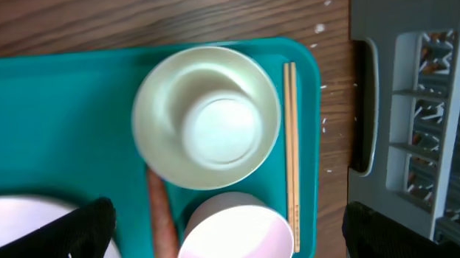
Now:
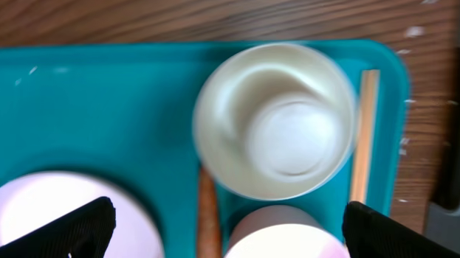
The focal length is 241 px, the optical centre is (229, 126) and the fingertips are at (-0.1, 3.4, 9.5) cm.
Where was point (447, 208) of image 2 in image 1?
[360, 171]
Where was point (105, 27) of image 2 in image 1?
[26, 37]
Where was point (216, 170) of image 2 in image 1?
[160, 168]
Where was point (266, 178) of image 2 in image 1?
[205, 168]
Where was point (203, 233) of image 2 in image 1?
[158, 231]
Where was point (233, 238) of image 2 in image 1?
[187, 229]
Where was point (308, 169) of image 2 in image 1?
[241, 155]
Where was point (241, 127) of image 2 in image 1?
[177, 126]
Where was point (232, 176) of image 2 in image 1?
[176, 172]
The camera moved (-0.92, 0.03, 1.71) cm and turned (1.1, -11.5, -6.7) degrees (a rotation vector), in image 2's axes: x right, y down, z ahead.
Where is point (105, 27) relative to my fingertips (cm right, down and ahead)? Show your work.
Same point in image 1: (26, 37)
Lens distortion: small
Without the rotation = (26, 37) rotated by (-1.1, 11.5, 6.7) degrees = (108, 36)
Shift in y = 36 - 27 = 9 px, too small to triangulate
Depth by eye: about 20.3 cm
Right of the camera: about -10.6 cm
Down from the camera: about -8.4 cm
Offset = (right, down, depth) - fingertips = (-10.6, -8.4, 20.3) - (-0.1, 3.4, 9.5) = (-10.5, -11.8, 10.8) cm
If I closed now, would that point be between the fingertips? no
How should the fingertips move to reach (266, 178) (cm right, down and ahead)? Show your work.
Same point in image 1: (205, 168)
Lens distortion: small
Without the rotation = (205, 168) rotated by (-1.1, 11.5, 6.7) degrees = (248, 172)
Shift in x = 248 - 266 = -18 px
Pixels from centre = 248 - 229 = 19 px
Depth = (focal length * move right - pixels from centre * move ahead) / shift = (241 * (-0.92) - 19 * 1.71) / (-18) = (-221.72 - 32.49) / (-18) = -254.21 / (-18) = 14.1 cm
Right of the camera = (x - centre x) * depth / focal length = (266 - 229) * 14.1 / 241 = 2.2 cm
Down from the camera = (y - centre y) * depth / focal length = (178 - 126) * 14.1 / 241 = 3.0 cm
Offset = (right, down, depth) - fingertips = (2.2, 3.0, 14.1) - (-0.1, 3.4, 9.5) = (2.3, -0.4, 4.6) cm
If I closed now, would that point be between the fingertips? no
